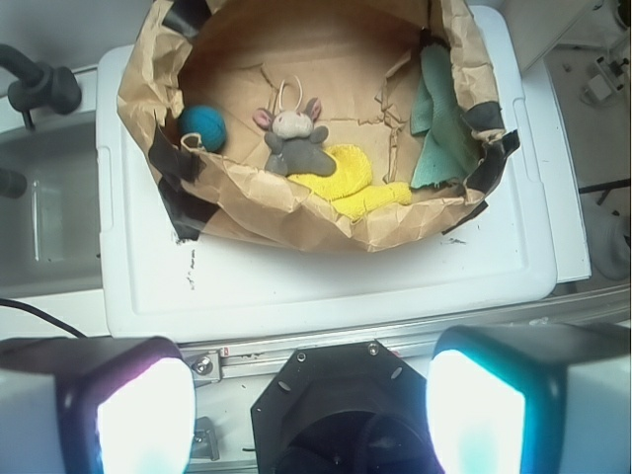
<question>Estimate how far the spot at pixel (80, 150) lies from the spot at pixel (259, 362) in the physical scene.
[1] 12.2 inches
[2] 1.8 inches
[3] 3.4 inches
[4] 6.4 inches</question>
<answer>1</answer>
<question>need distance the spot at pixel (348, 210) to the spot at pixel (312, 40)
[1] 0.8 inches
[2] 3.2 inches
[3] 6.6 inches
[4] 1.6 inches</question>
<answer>3</answer>
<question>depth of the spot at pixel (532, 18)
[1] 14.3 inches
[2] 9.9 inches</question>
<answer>2</answer>
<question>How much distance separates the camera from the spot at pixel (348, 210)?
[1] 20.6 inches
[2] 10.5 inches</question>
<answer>2</answer>
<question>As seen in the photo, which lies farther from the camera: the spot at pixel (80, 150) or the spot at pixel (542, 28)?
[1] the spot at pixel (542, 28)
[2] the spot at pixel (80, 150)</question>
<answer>2</answer>
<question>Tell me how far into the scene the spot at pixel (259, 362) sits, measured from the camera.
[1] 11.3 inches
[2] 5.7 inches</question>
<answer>1</answer>
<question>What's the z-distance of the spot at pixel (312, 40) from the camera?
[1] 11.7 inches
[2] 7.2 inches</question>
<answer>1</answer>
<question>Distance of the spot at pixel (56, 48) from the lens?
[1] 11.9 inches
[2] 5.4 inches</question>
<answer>1</answer>
